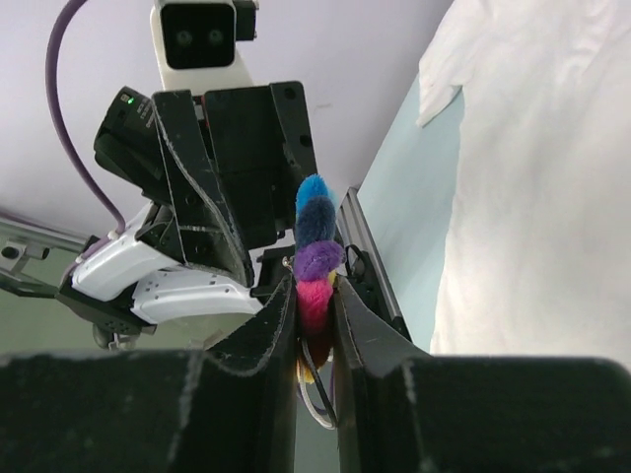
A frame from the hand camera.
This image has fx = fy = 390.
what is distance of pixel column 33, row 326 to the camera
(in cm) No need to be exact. 94 centimeters.
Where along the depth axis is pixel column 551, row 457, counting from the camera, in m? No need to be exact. 0.03 meters.
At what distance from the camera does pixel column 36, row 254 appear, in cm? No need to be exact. 76 centimeters.
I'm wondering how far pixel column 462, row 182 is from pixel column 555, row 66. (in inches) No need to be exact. 5 inches.
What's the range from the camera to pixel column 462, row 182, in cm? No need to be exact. 40 centimeters.
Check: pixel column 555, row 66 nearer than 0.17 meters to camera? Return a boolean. False
